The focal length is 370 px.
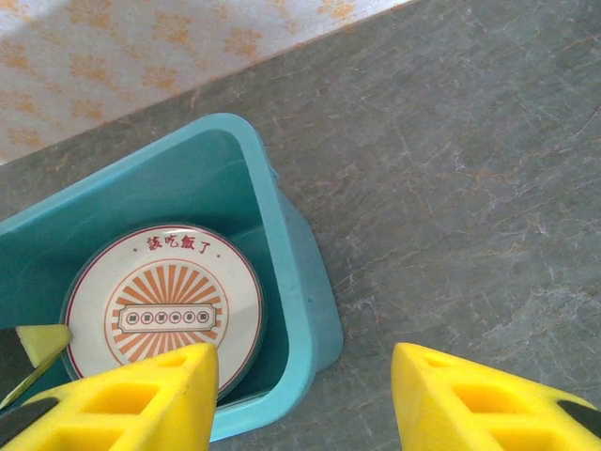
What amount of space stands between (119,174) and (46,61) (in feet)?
1.052

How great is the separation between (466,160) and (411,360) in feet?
1.200

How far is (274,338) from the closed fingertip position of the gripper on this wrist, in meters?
0.328

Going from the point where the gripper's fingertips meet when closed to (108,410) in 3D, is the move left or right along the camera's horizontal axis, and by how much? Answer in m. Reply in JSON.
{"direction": "left", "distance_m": 0.038}

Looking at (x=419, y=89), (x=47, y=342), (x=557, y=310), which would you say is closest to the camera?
(x=47, y=342)

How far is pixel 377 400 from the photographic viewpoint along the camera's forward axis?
1.171 feet

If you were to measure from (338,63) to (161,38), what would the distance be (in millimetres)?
241

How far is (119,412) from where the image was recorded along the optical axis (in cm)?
7.1

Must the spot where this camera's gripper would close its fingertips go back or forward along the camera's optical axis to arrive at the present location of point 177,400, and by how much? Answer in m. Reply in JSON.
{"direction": "back", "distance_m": 0.028}

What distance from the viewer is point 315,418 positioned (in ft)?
1.219

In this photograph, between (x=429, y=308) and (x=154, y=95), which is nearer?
(x=429, y=308)

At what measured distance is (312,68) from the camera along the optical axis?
505 millimetres

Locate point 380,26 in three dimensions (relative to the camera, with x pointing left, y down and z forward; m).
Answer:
(-0.102, -0.261, 0.487)

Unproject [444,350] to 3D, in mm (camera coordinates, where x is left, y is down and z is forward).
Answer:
(-135, 123, 350)

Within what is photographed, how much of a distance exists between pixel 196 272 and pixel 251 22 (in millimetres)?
340

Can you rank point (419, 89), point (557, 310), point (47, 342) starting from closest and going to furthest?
point (47, 342) → point (557, 310) → point (419, 89)

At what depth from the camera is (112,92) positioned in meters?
0.565

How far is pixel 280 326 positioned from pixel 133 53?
421 millimetres

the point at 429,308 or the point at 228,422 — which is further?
the point at 429,308

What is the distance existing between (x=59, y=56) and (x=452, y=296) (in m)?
0.580

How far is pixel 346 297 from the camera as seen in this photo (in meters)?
0.397

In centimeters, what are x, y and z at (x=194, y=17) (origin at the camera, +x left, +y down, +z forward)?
(14.1, -26.4, 46.9)

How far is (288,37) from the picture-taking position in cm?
51.6

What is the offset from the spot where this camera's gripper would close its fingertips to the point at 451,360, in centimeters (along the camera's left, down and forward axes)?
(-3.2, -0.5, -1.4)

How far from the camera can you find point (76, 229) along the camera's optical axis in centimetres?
36.6

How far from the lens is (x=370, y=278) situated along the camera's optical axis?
1.292 feet

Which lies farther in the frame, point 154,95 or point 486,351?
point 154,95
